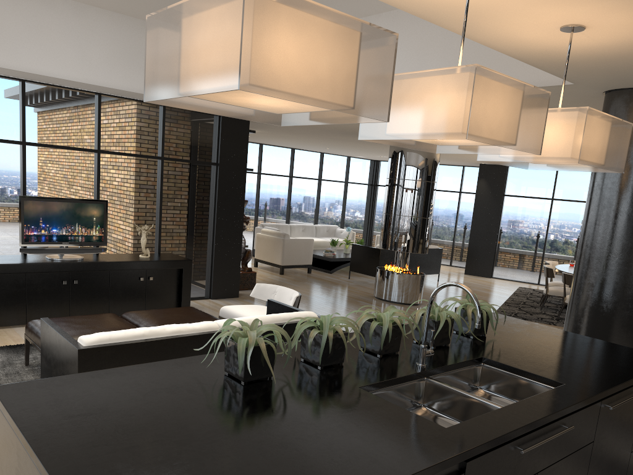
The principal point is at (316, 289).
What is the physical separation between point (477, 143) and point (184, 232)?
20.3ft

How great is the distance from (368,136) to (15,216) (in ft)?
18.5

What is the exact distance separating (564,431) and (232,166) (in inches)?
269

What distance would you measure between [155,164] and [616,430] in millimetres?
6526

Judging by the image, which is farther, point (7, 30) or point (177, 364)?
point (7, 30)

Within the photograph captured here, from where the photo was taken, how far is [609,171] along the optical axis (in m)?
2.93

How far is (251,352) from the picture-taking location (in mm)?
2029

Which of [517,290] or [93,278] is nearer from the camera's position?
[93,278]

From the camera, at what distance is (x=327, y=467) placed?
152cm

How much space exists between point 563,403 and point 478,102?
1219 millimetres

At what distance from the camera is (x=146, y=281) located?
6967 mm

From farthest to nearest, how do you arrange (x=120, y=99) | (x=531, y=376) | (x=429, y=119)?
1. (x=120, y=99)
2. (x=531, y=376)
3. (x=429, y=119)

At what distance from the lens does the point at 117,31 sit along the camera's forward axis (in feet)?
20.3

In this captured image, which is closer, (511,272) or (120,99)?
(120,99)

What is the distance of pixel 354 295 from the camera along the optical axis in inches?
381

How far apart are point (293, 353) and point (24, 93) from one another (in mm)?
5541

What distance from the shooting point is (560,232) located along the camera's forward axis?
12.7 meters

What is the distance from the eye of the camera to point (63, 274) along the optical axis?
247 inches

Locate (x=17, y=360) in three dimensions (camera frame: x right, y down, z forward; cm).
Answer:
(-277, 65, 506)

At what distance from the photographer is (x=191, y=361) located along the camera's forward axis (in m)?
2.29

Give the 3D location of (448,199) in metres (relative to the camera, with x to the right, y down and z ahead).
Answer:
(3.63, -2.48, 14.99)

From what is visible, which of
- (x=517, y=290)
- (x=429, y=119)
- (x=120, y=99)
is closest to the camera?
(x=429, y=119)

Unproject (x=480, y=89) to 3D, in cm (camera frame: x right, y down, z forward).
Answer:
(58, -71, 193)
